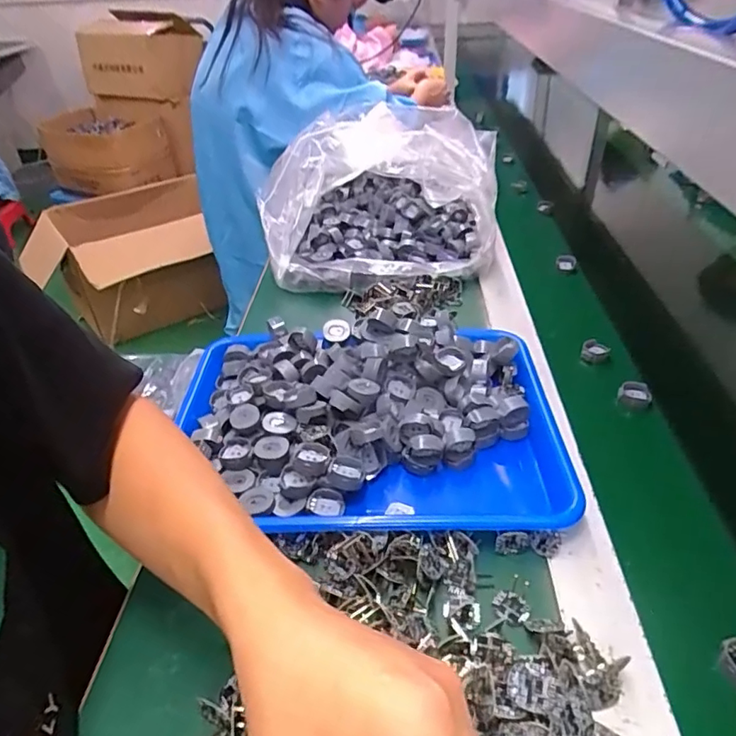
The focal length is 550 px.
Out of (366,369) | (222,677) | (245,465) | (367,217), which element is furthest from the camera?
(367,217)

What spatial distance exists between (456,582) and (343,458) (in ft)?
0.413

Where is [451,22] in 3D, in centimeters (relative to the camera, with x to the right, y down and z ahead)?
(20.2, -84.1, 132.9)

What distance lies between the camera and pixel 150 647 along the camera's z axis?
1.151 feet

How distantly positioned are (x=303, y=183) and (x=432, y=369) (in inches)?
16.00

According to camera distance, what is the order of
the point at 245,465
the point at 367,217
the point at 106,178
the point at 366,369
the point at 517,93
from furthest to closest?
1. the point at 106,178
2. the point at 517,93
3. the point at 367,217
4. the point at 366,369
5. the point at 245,465

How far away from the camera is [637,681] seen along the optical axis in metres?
0.326

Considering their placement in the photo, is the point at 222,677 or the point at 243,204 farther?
the point at 243,204

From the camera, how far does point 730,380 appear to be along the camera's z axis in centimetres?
118.1

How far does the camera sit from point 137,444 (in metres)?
0.343

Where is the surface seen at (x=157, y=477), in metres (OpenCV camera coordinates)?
(-0.125, 0.065, 0.323)

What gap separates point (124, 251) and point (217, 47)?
0.888m

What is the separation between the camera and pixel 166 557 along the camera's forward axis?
11.33 inches

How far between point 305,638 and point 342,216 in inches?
24.54

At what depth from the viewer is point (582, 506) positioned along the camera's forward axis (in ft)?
1.309

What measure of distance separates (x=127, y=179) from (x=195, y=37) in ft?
1.964

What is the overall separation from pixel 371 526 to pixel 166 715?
0.549 feet

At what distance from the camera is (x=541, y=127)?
2.042m

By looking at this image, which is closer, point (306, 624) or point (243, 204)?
point (306, 624)

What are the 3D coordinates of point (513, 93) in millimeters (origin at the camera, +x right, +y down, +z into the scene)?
(547, -1034, 2055)

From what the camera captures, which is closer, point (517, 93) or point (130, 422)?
point (130, 422)

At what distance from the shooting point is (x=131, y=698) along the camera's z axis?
0.332m

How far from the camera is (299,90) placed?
3.299 feet
